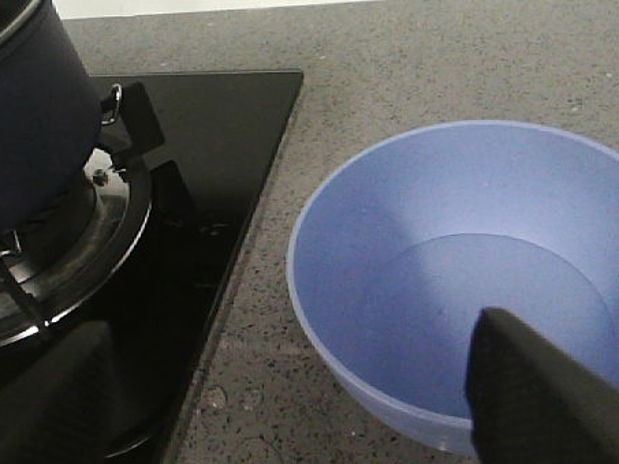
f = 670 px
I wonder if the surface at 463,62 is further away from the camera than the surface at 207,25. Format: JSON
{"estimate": false}
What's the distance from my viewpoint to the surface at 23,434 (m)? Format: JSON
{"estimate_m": 0.080}
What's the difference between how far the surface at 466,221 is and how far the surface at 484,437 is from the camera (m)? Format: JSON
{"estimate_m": 0.219}
